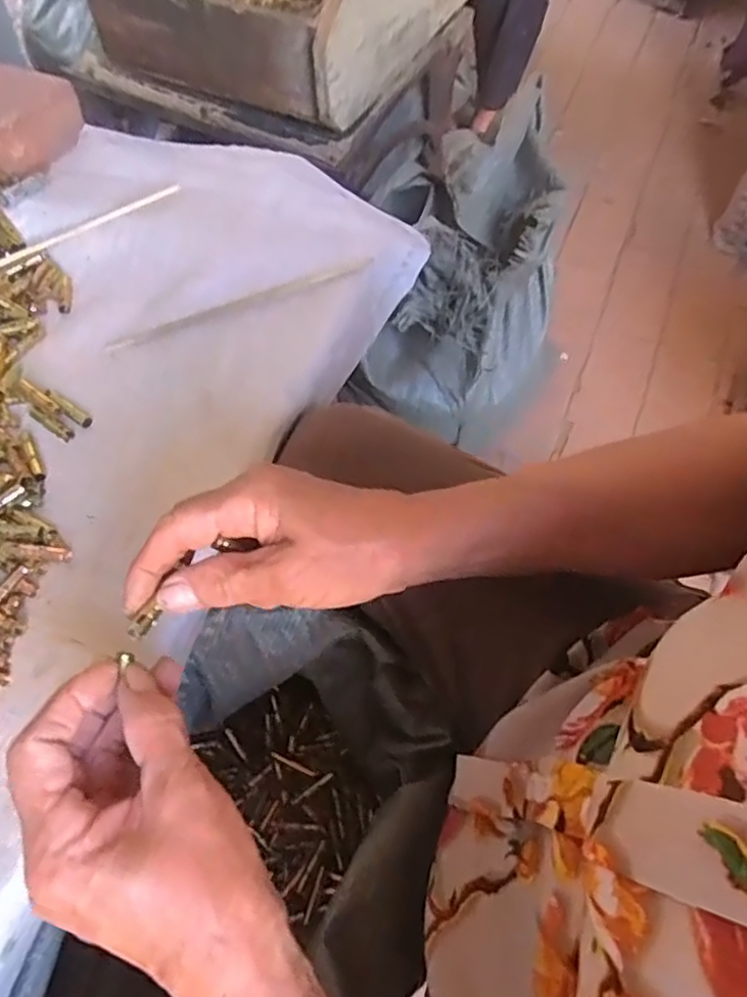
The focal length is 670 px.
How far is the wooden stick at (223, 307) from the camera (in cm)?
51.8
